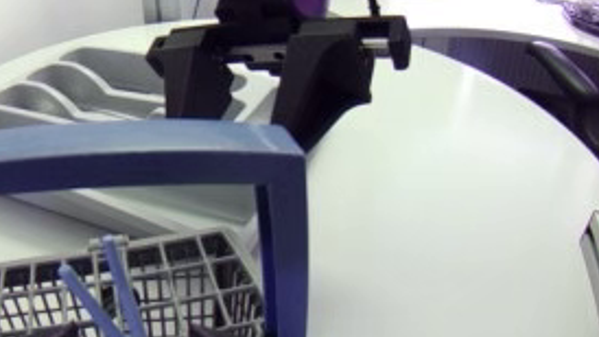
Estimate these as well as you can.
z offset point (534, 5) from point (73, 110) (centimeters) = 88.9
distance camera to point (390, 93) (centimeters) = 67.7
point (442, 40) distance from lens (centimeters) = 113.5
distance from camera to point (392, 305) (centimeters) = 35.8
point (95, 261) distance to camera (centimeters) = 19.6
